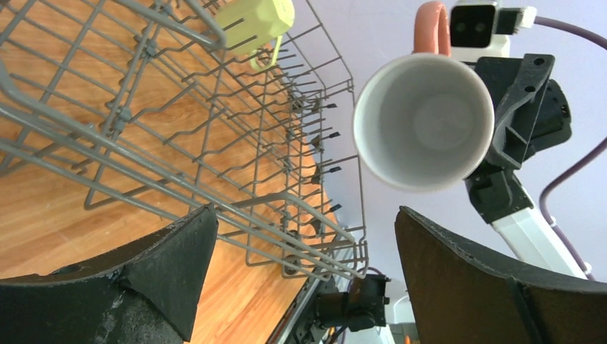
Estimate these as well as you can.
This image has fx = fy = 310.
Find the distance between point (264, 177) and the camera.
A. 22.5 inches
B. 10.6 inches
A
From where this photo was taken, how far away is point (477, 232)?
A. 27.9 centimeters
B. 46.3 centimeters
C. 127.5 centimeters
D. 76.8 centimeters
D
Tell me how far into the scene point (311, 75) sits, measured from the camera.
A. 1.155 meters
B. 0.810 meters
B
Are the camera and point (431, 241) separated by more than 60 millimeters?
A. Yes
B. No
A
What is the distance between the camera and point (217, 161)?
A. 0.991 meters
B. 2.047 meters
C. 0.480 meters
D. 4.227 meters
C
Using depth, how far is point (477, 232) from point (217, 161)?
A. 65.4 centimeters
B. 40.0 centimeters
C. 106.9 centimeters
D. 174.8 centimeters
A
